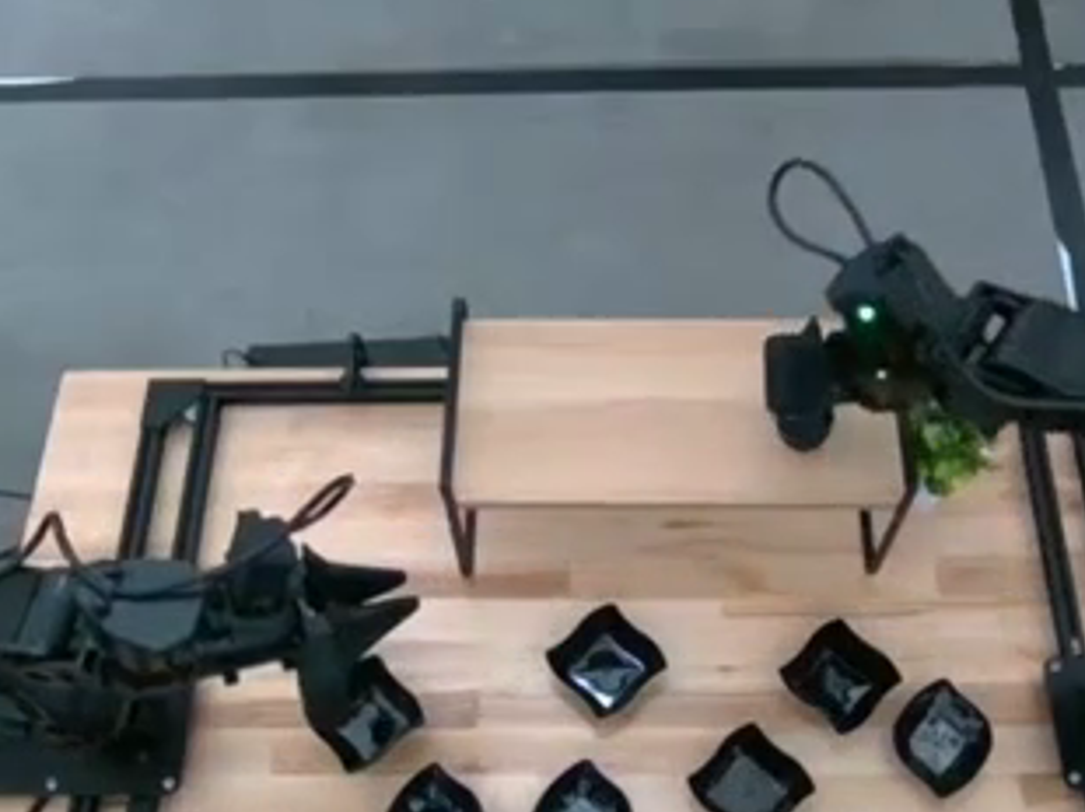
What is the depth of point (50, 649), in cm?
73.6
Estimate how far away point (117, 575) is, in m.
0.695
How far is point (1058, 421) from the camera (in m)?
0.719
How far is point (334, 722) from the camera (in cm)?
76.6
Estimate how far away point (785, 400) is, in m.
0.849
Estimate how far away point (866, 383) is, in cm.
84.8
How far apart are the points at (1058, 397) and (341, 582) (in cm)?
51.8
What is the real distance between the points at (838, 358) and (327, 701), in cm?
46.5
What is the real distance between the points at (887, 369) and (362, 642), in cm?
43.3
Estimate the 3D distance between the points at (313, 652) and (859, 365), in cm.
45.4
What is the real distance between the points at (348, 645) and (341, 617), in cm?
3.5
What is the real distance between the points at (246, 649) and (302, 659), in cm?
5.7
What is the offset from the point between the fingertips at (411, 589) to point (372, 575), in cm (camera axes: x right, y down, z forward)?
-2.9, -1.1, -0.2
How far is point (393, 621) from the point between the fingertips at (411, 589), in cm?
3.1
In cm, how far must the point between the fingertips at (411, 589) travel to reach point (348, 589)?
4.8
